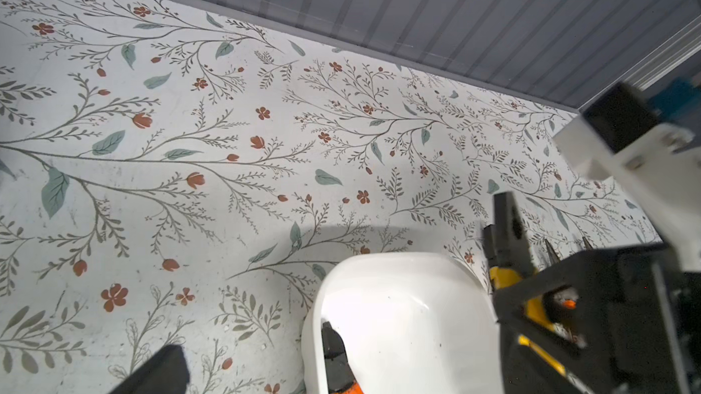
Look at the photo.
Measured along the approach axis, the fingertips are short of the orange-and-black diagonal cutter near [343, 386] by 8.3 centimeters.
